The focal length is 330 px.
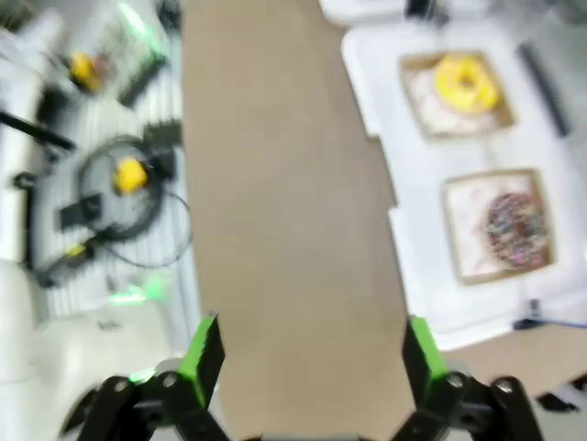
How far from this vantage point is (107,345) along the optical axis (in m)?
0.397

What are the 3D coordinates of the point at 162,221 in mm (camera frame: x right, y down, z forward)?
(-253, -14, 608)

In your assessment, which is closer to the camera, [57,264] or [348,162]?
[348,162]

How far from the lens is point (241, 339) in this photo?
16.10 inches

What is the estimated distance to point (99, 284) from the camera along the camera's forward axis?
59.4 cm

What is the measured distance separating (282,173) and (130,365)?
1.217ft

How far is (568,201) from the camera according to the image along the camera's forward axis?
35.6cm

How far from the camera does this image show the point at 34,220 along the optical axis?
2.125ft

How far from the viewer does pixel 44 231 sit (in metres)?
0.640

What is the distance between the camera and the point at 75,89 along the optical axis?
2.216 ft

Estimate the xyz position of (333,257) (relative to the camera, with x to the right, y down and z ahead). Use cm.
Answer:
(4.8, 3.5, 40.7)

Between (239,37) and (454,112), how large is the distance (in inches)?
14.04

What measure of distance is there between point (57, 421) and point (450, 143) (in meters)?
0.577

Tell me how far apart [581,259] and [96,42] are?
1.124m

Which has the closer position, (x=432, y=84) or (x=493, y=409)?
(x=493, y=409)

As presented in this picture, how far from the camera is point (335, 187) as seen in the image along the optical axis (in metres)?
0.420

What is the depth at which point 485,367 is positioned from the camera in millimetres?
358

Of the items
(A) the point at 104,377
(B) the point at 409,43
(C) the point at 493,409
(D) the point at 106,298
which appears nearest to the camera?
(C) the point at 493,409

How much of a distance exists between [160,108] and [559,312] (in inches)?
31.55

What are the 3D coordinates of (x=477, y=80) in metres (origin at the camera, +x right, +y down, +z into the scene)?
(0.252, -0.204, 0.379)

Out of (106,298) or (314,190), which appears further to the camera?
(106,298)

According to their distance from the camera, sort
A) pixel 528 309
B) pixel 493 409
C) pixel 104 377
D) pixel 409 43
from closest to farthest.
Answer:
pixel 493 409 < pixel 528 309 < pixel 104 377 < pixel 409 43

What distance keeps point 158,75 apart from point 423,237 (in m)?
0.658
